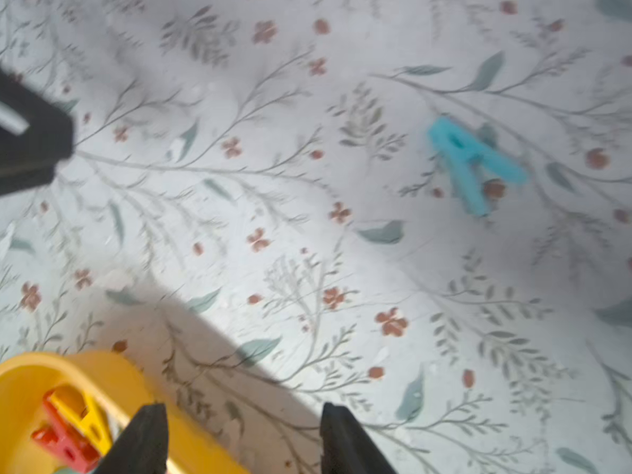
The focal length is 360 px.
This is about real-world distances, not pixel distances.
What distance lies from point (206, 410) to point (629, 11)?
0.333m

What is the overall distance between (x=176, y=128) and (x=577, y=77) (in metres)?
0.246

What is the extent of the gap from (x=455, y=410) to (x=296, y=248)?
12.3cm

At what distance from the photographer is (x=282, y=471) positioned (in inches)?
8.82

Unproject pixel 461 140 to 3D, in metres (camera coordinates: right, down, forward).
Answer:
(0.084, -0.054, 0.236)

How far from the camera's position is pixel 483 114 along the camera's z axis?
9.35 inches

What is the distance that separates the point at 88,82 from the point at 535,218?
0.314 metres

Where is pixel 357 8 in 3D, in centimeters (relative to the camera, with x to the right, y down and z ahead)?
(2.5, -14.2, 24.5)

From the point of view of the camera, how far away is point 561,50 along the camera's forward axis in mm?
240

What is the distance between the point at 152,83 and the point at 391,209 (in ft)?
0.619

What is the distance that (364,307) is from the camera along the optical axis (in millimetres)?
230

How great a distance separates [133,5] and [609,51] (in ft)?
1.019

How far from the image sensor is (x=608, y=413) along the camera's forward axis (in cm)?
22.6

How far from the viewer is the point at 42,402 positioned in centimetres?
21.0

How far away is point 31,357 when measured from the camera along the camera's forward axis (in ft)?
0.540

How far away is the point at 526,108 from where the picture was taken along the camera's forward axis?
0.237 m

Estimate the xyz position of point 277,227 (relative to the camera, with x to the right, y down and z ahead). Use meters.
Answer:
(-0.027, -0.006, 0.235)

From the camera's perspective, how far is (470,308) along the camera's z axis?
23.0cm
